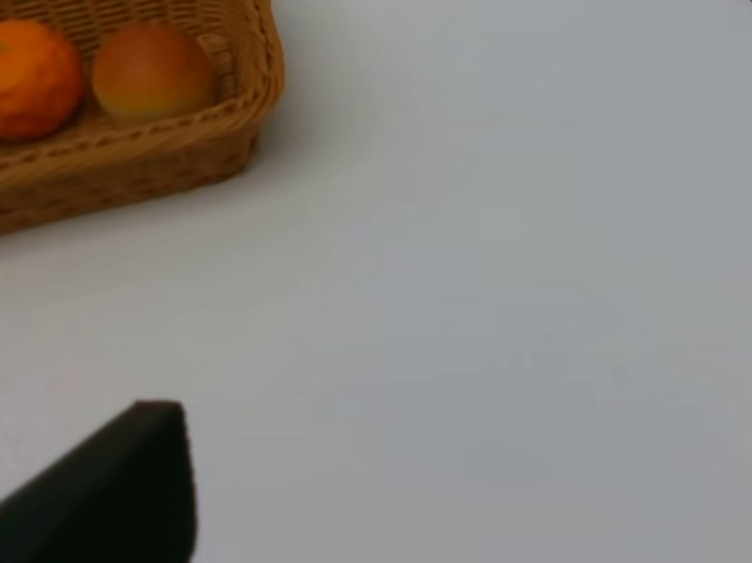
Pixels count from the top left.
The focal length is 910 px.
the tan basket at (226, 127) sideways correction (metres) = left: 0.138
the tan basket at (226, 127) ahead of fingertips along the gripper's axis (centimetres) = 36.5
